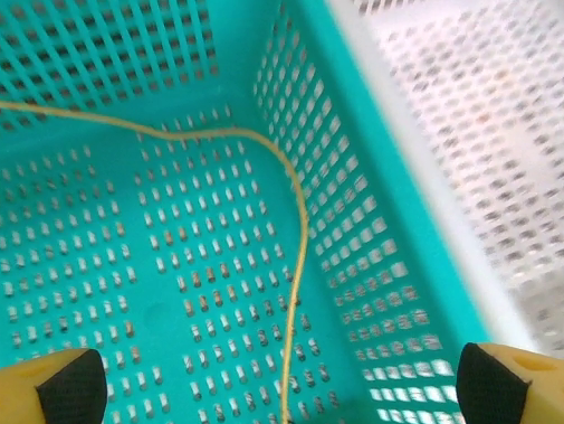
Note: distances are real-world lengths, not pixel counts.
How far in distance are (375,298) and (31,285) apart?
0.662 ft

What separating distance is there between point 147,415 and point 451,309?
0.175 meters

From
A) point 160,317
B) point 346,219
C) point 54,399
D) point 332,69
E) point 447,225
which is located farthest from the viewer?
point 160,317

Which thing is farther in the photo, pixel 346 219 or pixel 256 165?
pixel 256 165

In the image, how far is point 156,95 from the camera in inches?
11.49

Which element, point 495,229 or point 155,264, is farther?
point 495,229

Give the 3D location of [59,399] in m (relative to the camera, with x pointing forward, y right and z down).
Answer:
(0.077, -0.040, 0.034)

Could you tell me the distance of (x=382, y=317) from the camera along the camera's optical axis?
210 mm

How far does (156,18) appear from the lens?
0.250m

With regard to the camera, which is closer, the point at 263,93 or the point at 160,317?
the point at 160,317

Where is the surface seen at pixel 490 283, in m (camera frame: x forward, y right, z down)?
(0.170, 0.081, 0.028)

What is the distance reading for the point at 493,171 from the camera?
0.299m

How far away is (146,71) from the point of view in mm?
279

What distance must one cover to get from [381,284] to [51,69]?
223mm

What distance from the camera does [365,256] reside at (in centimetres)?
21.1

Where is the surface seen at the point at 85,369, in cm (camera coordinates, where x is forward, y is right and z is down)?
(8.6, -3.9, 3.2)

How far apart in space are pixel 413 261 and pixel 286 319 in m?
0.108

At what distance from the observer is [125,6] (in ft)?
0.778

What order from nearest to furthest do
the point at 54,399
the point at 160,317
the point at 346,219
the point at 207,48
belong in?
the point at 54,399
the point at 346,219
the point at 160,317
the point at 207,48

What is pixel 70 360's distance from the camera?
8.3 cm

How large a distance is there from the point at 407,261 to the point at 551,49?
263 mm

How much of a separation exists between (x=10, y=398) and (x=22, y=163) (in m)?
0.255

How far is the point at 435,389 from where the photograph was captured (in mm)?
184
